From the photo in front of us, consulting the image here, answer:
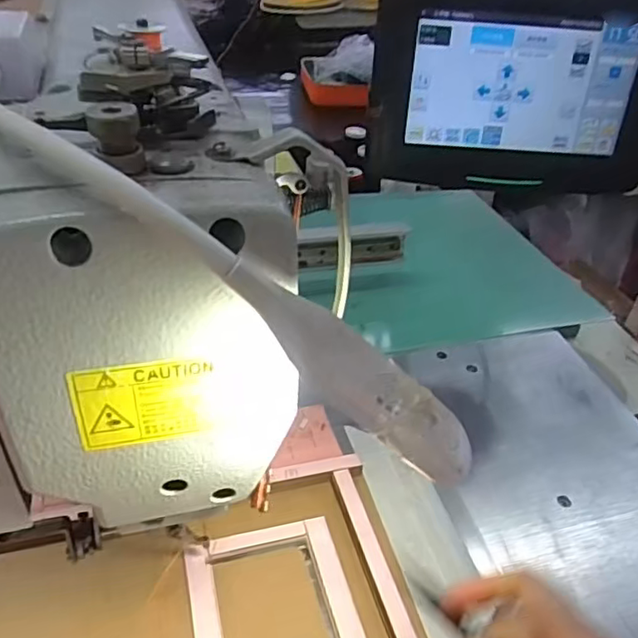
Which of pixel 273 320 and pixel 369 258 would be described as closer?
pixel 273 320

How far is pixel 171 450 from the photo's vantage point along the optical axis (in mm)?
239

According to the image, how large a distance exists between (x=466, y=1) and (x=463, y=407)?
11.99 inches

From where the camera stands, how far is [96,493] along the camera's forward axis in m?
0.243

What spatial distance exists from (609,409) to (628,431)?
29mm

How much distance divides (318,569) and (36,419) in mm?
222

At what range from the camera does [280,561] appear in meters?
0.376

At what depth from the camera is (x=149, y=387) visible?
219mm

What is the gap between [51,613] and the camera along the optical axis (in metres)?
0.342

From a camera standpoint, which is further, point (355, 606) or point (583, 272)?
point (583, 272)

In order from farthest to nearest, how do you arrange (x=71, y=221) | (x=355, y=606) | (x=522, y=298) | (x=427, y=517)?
(x=522, y=298) → (x=427, y=517) → (x=355, y=606) → (x=71, y=221)

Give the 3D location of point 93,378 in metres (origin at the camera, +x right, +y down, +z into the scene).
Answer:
(-0.078, 0.021, 0.210)

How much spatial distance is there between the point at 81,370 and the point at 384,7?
0.321 meters

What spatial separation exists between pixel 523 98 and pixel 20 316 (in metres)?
0.365

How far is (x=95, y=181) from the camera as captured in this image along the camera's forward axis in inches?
7.35

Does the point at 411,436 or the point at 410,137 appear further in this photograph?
the point at 410,137

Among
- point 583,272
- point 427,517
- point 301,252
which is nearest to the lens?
point 427,517

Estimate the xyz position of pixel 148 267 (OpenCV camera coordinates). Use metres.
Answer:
(-0.055, -0.016, 0.198)

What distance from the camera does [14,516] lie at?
0.250 meters

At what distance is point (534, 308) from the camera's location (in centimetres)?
76.9

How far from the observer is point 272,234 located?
0.205 meters

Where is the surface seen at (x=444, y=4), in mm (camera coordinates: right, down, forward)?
(81, -203, 399)
